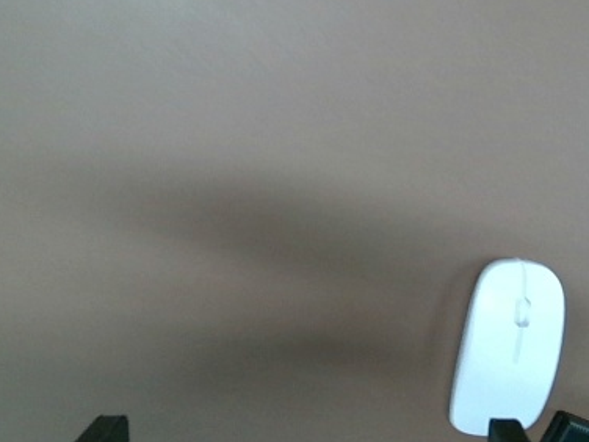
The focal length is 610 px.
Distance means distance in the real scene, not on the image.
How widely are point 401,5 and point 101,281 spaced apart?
221mm

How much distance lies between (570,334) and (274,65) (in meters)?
0.247

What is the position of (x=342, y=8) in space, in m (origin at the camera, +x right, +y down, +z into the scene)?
(0.026, -0.112, 0.316)

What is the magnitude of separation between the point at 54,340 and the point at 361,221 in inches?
7.17

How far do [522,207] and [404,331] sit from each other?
0.102 metres

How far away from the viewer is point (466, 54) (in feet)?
1.070

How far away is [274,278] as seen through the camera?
0.349m

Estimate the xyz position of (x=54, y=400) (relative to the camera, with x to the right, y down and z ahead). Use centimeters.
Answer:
(-13.4, 10.1, 35.6)

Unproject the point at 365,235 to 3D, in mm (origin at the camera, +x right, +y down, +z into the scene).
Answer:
(41, 8, 347)

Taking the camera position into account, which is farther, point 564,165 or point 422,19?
point 564,165

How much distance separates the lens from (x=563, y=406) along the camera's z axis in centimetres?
38.5

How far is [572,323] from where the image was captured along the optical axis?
0.371 m

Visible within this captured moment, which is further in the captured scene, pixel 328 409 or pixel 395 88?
pixel 328 409

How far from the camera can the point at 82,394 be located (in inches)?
14.05

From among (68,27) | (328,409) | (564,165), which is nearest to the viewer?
(68,27)

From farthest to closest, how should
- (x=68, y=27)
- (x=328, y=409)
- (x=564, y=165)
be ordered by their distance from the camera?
(x=328, y=409)
(x=564, y=165)
(x=68, y=27)

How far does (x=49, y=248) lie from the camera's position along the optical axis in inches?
13.21

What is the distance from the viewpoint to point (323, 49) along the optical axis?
32.0 centimetres

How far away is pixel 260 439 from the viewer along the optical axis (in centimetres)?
37.3

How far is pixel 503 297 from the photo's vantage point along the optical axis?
34.4 centimetres

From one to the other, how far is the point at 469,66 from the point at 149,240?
20.0cm

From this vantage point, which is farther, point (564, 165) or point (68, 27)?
point (564, 165)

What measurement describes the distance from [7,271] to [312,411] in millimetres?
189
